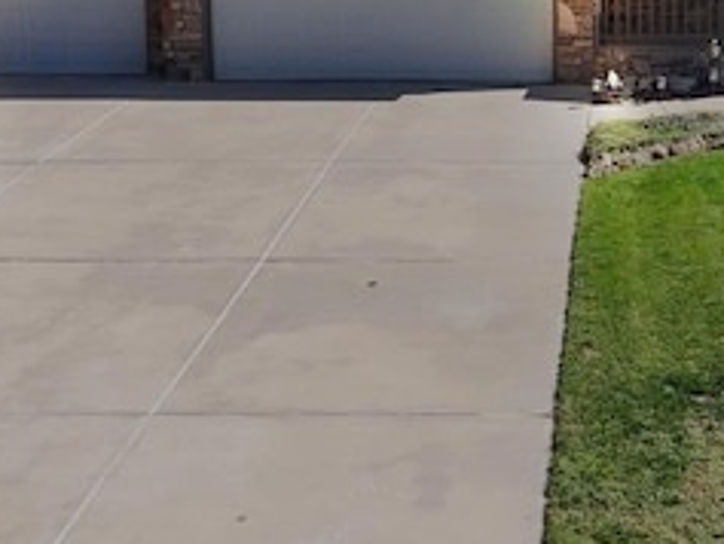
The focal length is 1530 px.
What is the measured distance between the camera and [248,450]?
8.42 meters

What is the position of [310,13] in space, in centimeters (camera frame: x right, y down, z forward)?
(-68, -335, 1988)

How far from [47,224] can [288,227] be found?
2.07 m

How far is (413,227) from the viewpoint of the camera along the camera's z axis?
41.6ft

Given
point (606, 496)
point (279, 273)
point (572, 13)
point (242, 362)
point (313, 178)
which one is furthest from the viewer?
point (572, 13)

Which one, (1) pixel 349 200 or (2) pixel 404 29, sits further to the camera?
(2) pixel 404 29

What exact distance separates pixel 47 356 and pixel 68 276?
180 centimetres

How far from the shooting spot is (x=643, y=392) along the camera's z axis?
29.0ft

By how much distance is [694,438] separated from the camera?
322 inches

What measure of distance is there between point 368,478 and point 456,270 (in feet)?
12.2

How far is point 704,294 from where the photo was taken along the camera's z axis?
1052 cm

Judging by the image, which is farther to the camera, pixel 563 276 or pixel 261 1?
pixel 261 1

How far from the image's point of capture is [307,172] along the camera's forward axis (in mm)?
14746

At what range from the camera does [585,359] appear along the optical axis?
9415mm

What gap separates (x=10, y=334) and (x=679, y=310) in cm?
445

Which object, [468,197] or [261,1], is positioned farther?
[261,1]

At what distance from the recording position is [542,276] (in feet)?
36.7

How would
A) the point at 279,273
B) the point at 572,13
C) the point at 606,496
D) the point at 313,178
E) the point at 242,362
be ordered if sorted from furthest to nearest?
the point at 572,13
the point at 313,178
the point at 279,273
the point at 242,362
the point at 606,496

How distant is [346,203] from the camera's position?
1355cm

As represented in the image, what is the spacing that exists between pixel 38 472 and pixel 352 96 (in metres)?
11.0

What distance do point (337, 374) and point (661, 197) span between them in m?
4.88

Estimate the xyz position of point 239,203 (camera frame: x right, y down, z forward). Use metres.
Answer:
(-1.06, -0.61, 13.71)

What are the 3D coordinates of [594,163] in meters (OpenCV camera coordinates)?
(2.21, -1.03, 14.46)
